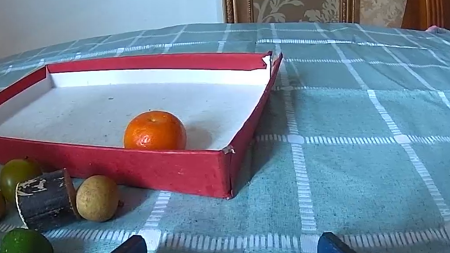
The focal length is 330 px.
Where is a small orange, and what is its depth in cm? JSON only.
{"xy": [155, 129], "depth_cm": 21.7}
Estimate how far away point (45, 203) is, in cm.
17.0
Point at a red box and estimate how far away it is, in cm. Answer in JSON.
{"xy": [47, 117], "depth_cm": 32.6}
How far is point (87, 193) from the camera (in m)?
0.179
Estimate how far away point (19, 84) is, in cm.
35.7
